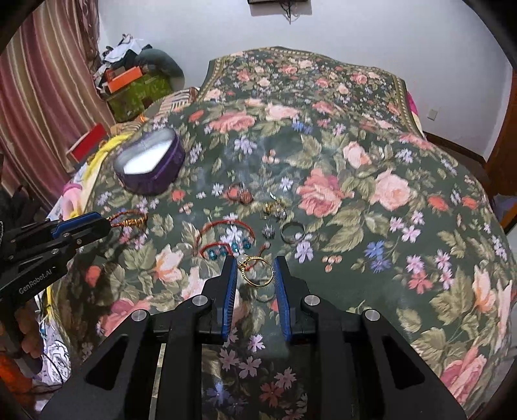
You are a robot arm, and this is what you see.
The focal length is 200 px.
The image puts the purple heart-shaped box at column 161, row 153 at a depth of two hundred twenty-five millimetres.
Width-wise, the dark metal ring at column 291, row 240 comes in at twenty-three millimetres.
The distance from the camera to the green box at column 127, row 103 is one thousand one hundred eighty-four millimetres.
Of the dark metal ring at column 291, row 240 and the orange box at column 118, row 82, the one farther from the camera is the orange box.
